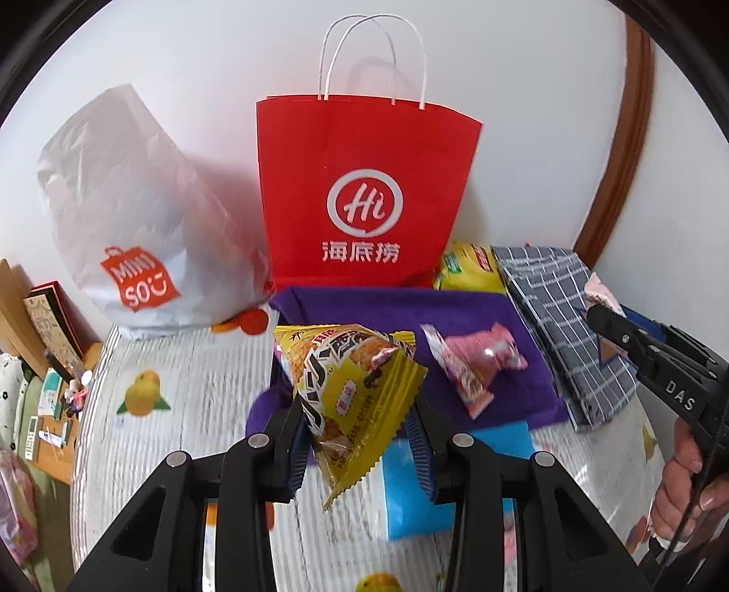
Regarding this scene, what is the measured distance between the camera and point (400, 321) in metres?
0.38

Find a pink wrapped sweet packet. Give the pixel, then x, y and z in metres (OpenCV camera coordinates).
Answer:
(474,364), at (0.139, 0.058, 0.314)

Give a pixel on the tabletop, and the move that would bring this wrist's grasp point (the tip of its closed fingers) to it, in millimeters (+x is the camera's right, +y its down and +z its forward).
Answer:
[192, 410], offset (-189, 72, 133)

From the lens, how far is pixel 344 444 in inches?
3.32

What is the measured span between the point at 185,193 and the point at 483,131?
42.9 centimetres

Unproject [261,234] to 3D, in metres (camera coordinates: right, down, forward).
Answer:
(-0.154, -0.129, 0.411)

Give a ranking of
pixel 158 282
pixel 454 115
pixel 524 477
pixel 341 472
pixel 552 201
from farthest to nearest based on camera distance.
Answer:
pixel 552 201 → pixel 158 282 → pixel 454 115 → pixel 341 472 → pixel 524 477

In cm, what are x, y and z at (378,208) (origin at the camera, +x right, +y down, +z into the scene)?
(2.2, -12.1, 29.8)

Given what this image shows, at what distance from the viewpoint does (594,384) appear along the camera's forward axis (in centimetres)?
29.4

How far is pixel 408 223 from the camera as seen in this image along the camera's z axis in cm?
31.5

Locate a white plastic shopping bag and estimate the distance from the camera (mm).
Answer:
(137,219), 189 mm

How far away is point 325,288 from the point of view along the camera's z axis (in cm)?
36.7

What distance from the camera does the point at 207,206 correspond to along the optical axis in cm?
26.7

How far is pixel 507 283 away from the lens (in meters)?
0.41

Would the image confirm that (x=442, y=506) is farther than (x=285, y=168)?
No

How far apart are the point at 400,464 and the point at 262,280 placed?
0.30 meters

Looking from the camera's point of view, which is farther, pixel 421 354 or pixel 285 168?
pixel 421 354

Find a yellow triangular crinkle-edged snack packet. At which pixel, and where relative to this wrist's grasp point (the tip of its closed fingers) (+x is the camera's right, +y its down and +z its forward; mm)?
(353, 392), offset (-1, -11, -46)

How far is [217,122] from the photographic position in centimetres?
27.7

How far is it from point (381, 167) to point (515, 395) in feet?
1.03

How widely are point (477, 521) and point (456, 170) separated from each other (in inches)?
12.23
